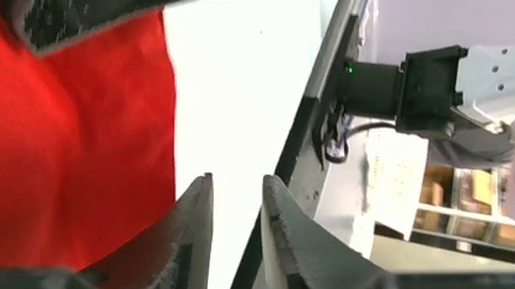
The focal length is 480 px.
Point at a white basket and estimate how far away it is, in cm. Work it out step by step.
Position in the image: (396, 155)
Edge pixels: (368, 178), (420, 188)
Span in pixels = √((420 − 368)² + (188 − 178)²) = 53 px
True span ≈ 10.4 cm
Depth = focal length × true span ÷ span in pixels = 480 × 10.4 ÷ 53 = 94.2 cm
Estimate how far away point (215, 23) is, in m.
0.243
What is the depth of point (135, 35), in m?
0.159
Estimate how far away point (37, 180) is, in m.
0.130
